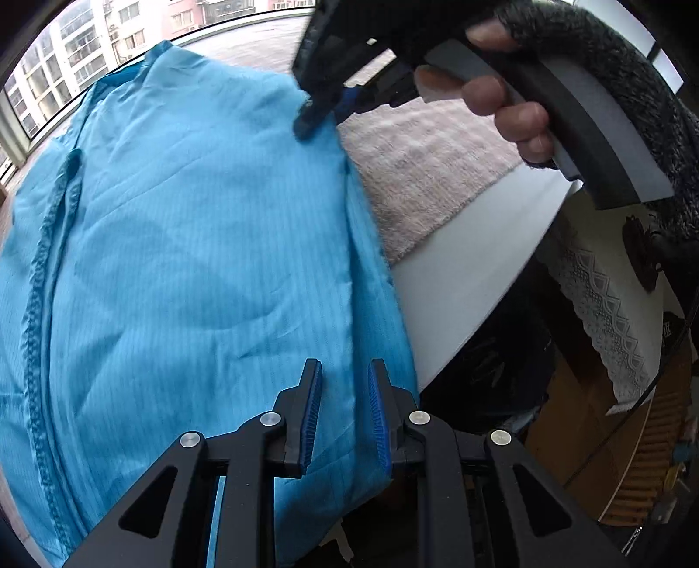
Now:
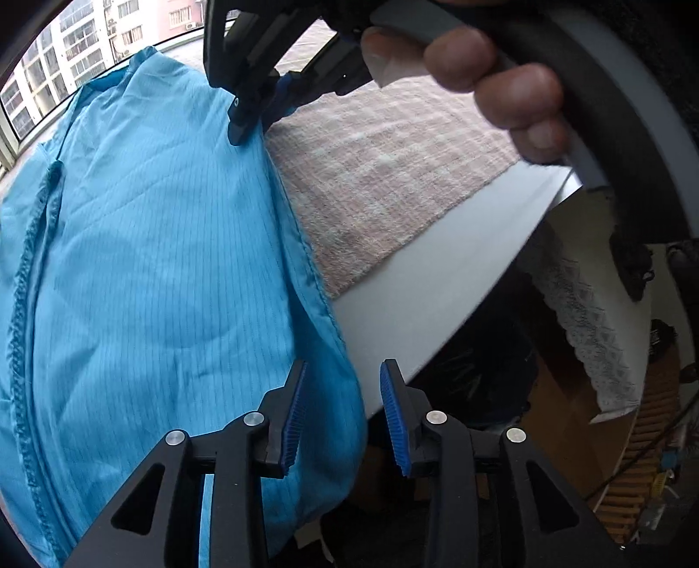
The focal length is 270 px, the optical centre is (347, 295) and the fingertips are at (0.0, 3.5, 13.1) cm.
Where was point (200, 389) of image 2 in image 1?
[242, 371]
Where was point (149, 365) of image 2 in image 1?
[183, 348]
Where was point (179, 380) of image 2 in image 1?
[218, 364]
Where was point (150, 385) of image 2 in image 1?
[184, 370]
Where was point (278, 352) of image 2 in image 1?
[334, 329]
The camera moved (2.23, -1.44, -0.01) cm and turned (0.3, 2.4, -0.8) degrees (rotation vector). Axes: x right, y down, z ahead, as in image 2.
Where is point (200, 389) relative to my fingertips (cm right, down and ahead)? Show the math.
Same point in image 1: (242, 371)
Lens distortion: too large to triangulate
Depth ≈ 12.9 cm
Right of the camera ≈ -8.3 cm
Down from the camera ≈ 5.3 cm
Offset = (right, down, depth) - fingertips = (-8.3, 5.3, 12.9) - (0.0, 3.5, 13.1) = (-8.3, 1.8, -0.2) cm
Would closing now pinch that exact spot? no
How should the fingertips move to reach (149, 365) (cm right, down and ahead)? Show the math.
Same point in image 1: (183, 348)
Lens distortion: too large to triangulate
Depth ≈ 12.4 cm
Right of the camera ≈ -11.7 cm
Down from the camera ≈ 4.1 cm
Offset = (right, down, depth) - fingertips = (-11.7, 4.1, 12.4) - (0.0, 3.5, 13.1) = (-11.7, 0.6, -0.7) cm
Would closing now pinch that exact spot? no
